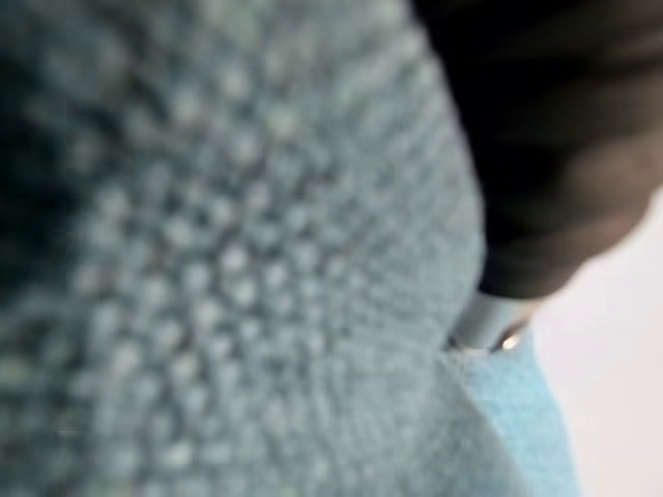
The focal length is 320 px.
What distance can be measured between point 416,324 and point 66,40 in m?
0.071

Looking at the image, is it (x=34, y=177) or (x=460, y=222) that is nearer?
(x=34, y=177)

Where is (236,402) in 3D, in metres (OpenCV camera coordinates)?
(-0.019, 0.025, 0.061)

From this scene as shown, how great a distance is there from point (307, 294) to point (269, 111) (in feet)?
0.115

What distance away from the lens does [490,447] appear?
77 millimetres

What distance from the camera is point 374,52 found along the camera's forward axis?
5.8 centimetres

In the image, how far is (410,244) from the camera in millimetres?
79

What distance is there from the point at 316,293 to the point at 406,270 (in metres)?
0.024

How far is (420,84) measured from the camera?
63 millimetres

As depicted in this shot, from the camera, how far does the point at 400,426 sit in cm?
6.1

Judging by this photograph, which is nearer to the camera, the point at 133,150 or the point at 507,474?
the point at 133,150

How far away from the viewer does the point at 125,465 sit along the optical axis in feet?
0.175

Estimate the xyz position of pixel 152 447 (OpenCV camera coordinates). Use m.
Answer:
(-0.032, 0.031, 0.055)

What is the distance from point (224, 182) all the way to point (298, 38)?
0.091ft

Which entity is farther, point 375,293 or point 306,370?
point 375,293

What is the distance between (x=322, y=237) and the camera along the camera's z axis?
0.217 feet

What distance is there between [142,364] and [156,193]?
30 millimetres

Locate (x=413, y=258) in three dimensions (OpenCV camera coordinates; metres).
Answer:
(0.019, -0.002, 0.080)

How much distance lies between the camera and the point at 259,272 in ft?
0.205

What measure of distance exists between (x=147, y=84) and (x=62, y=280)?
3.5cm

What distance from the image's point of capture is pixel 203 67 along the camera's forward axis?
0.055 m
